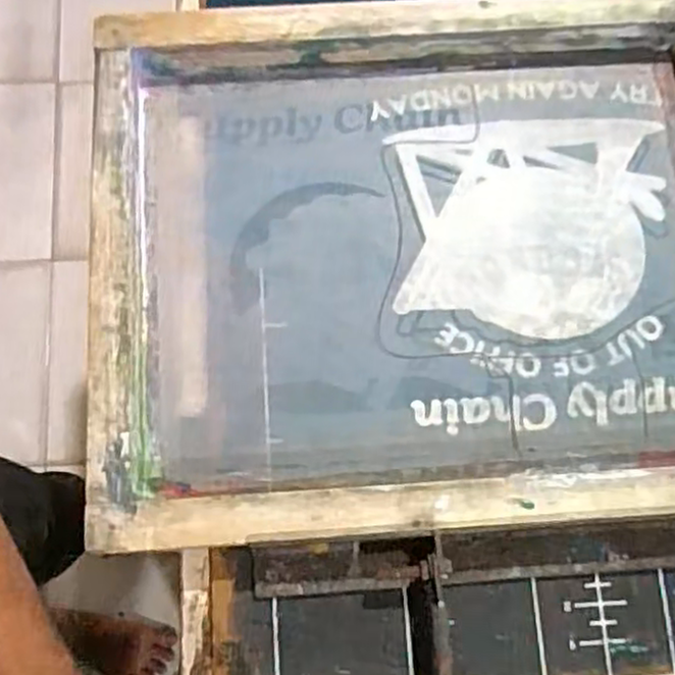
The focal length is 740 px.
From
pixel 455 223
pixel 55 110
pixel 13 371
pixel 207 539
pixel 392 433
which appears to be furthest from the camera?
pixel 55 110

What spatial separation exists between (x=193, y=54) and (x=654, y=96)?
16.71 inches

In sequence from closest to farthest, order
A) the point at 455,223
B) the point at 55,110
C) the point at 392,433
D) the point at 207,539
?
the point at 207,539
the point at 392,433
the point at 455,223
the point at 55,110

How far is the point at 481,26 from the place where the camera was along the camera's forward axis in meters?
0.698

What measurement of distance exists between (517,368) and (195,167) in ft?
1.102

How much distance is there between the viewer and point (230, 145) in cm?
68.6

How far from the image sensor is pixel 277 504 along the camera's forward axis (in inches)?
21.24

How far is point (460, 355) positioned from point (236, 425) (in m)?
0.196

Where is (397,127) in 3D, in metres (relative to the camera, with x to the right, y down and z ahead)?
(0.053, -0.187, 0.693)

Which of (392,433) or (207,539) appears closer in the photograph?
(207,539)

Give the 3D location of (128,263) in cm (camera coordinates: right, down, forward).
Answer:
(-17.0, -5.9, 60.3)

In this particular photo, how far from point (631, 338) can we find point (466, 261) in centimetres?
15.3

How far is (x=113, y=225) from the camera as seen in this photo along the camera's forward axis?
61.0 cm

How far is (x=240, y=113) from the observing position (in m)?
0.694

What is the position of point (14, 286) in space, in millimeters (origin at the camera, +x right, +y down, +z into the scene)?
(-623, -96, 1417)

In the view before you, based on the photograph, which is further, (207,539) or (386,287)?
(386,287)

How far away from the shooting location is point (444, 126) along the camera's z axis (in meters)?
0.696

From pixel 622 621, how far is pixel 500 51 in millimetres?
510

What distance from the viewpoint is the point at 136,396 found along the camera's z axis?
0.575m

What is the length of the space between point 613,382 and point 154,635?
3.032 ft

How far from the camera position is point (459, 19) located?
2.278ft

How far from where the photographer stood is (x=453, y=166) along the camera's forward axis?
0.680 m

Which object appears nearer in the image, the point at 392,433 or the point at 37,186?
the point at 392,433
